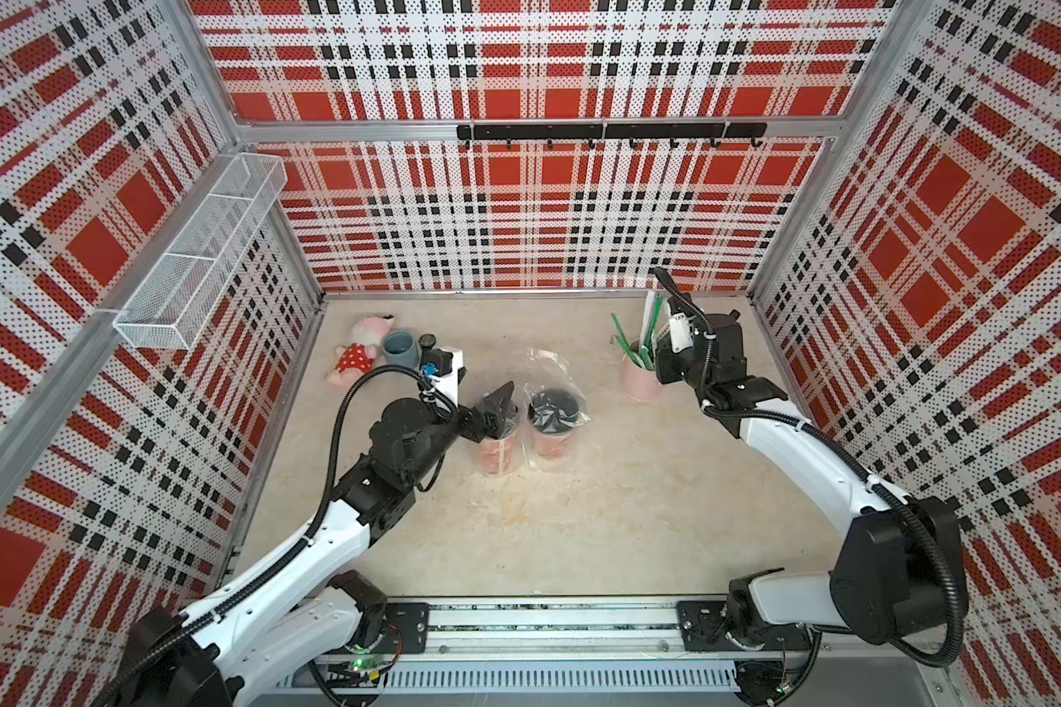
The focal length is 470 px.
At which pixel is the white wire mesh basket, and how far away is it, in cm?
(199, 252), 77.5 cm
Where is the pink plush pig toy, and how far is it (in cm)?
(354, 361), 102.0 cm
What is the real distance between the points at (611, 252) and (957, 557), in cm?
90.5
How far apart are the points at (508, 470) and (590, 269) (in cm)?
60.1
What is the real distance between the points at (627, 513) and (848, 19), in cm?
94.1
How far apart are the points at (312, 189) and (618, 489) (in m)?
0.911
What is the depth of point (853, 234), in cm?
92.3
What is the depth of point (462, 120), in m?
0.910
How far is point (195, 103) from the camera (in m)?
0.825
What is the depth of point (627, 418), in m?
1.009
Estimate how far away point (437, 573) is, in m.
0.811
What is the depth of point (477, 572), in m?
0.815
